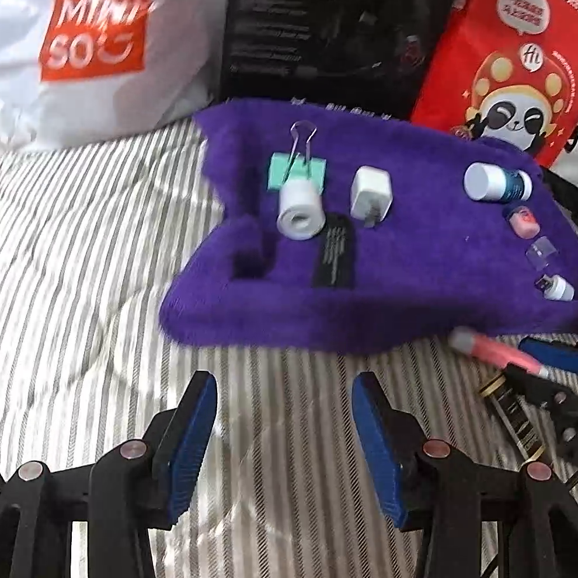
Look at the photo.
Prompt: Which sits in front relative to the camera, the red panda bag at (525, 48) or the white Miniso bag at (93, 45)?
Response: the white Miniso bag

Prompt: Give your best guess for how wide the white roll at (301, 217) is.
Response: 28 millimetres

Prompt: Could you tell me how far apart the white roll at (301, 217) and the red panda bag at (525, 48) really are?
Response: 320 millimetres

Prompt: What's your best estimate of how long the white roll at (301, 217) is?
Response: 42 millimetres

